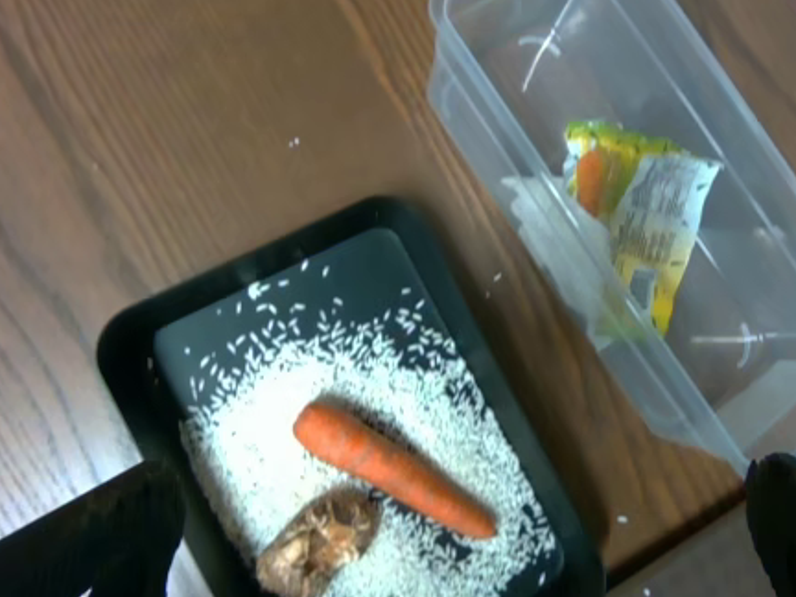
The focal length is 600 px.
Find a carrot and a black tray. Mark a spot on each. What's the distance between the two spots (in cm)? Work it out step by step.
Carrot: at (334, 433), depth: about 33.2 cm
Black tray: at (153, 404), depth: about 33.6 cm
Gap across the image: about 10.4 cm
Depth gap = 33.6 - 33.2 = 0.4 cm
Straight-line distance = sqrt(gap across the image^2 + depth gap^2) = sqrt(10.4^2 + 0.4^2) = 10.4 cm
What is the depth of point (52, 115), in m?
0.35
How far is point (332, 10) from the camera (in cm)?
40.5
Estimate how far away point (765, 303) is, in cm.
41.0
